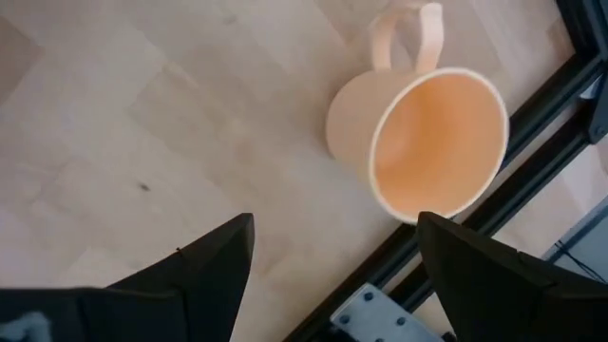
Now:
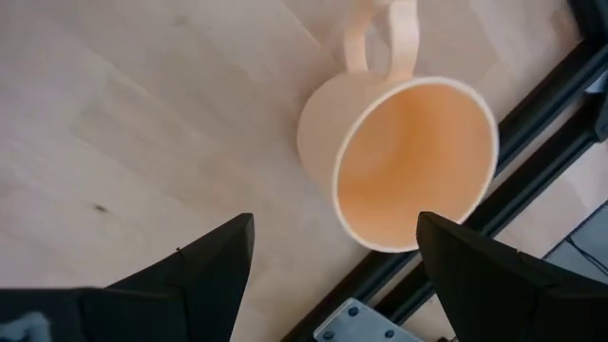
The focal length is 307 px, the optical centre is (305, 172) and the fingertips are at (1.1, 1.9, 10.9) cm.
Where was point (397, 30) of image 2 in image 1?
[426, 28]
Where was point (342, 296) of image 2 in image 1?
[360, 281]
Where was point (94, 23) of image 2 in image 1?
[153, 19]
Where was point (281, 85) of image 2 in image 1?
[312, 81]
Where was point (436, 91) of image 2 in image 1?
[457, 81]
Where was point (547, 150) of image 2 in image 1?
[546, 150]
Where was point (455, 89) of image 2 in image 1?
[474, 79]
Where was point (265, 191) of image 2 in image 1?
[292, 179]
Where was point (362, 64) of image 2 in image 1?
[386, 63]
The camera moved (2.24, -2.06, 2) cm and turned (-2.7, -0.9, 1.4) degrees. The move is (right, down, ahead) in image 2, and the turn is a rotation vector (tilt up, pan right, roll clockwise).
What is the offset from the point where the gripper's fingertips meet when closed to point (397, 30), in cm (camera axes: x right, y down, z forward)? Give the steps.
Same point in image 1: (426, 28)
Lens distortion: small
Without the rotation = (426, 28) rotated by (2.7, 0.9, -1.4) degrees = (431, 6)
Parallax in x = 431 - 397 = 34 px
Pixels from centre = 431 - 305 = 126 px
Depth = (focal length * move right - pixels from centre * move ahead) / parallax = (307 * 2.24 - 126 * 2) / 34 = (687.68 - 252) / 34 = 435.68 / 34 = 12.8 cm
Right of the camera = (x - centre x) * depth / focal length = (397 - 305) * 12.8 / 307 = 3.8 cm
Down from the camera = (y - centre y) * depth / focal length = (30 - 172) * 12.8 / 307 = -5.9 cm
From the fingertips = (right, down, depth) - fingertips = (3.8, -5.9, 12.8) - (1.1, 1.9, 10.9) = (2.7, -7.8, 1.9) cm
If I closed now, would that point be between the fingertips? no
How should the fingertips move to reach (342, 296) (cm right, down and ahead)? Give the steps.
Same point in image 1: (360, 281)
Lens distortion: small
Without the rotation = (360, 281) rotated by (2.7, 0.9, -1.4) degrees = (367, 264)
Parallax in y = 264 - 296 = -32 px
Pixels from centre = 264 - 172 = 92 px
Depth = (focal length * move down - pixels from centre * move ahead) / parallax = (307 * (-2.06) - 92 * 2) / (-32) = (-632.42 - 184) / (-32) = -816.42 / (-32) = 25.5 cm
Right of the camera = (x - centre x) * depth / focal length = (342 - 305) * 25.5 / 307 = 3.1 cm
Down from the camera = (y - centre y) * depth / focal length = (296 - 172) * 25.5 / 307 = 10.3 cm
From the fingertips = (right, down, depth) - fingertips = (3.1, 10.3, 25.5) - (1.1, 1.9, 10.9) = (2.0, 8.4, 14.6) cm
If I closed now, would that point be between the fingertips? no
